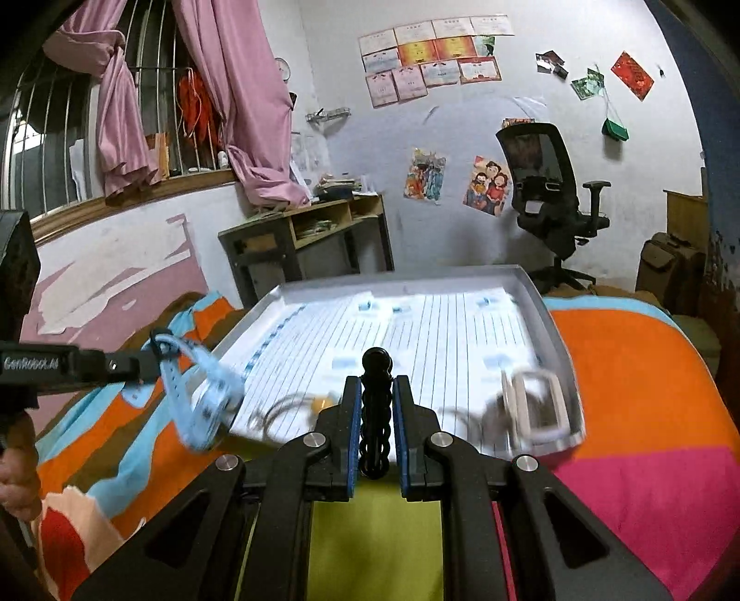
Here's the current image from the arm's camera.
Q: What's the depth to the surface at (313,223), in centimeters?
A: 121.5 cm
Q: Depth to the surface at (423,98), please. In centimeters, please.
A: 154.3 cm
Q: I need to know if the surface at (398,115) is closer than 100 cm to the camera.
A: no
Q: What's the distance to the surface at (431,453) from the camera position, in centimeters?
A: 7.3 cm
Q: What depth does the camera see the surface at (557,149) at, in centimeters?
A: 92.2 cm
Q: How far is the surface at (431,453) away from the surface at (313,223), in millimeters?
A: 1253 mm
